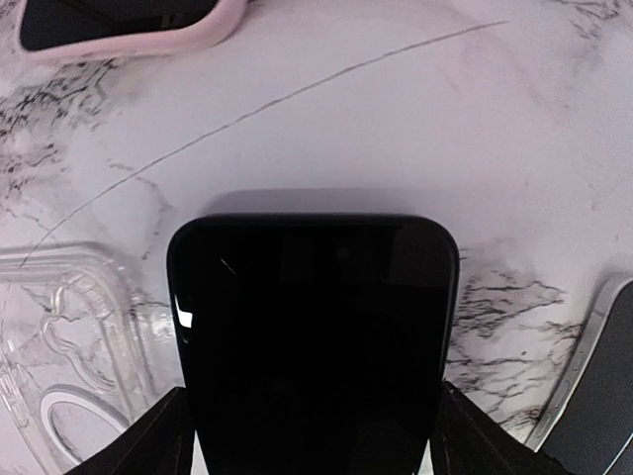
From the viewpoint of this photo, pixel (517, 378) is 9.3cm away.
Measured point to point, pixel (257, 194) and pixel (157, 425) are 6.4cm apart.
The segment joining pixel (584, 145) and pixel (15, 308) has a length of 20.4cm.
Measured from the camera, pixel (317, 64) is 7.8cm away.
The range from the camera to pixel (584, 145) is 7.9cm.
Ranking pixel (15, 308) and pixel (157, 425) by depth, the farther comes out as pixel (15, 308).
